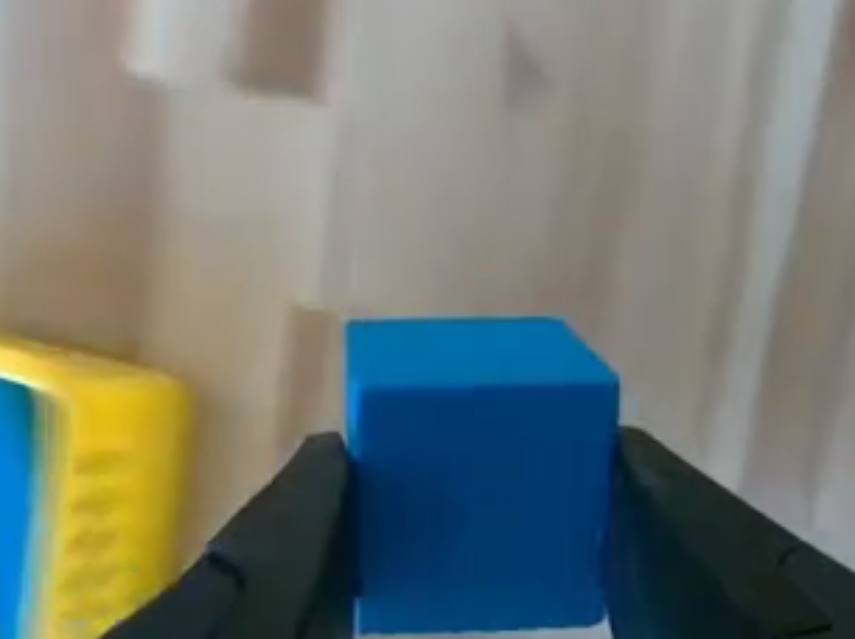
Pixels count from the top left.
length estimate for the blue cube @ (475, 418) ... 1.5 inches
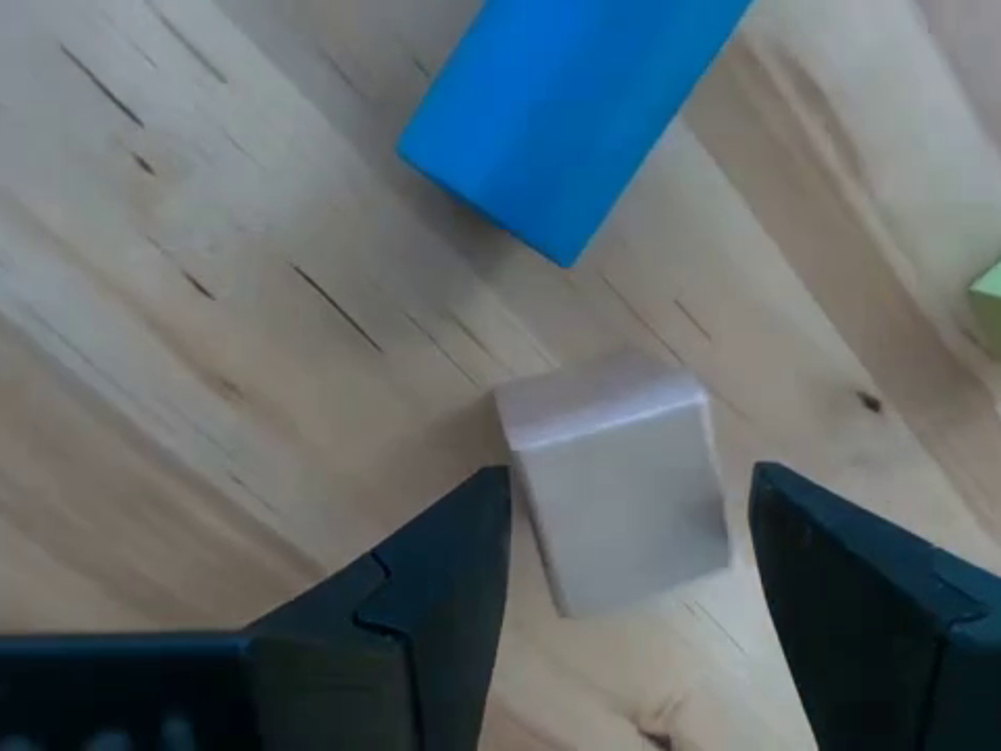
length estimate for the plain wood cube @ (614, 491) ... 1.6 inches
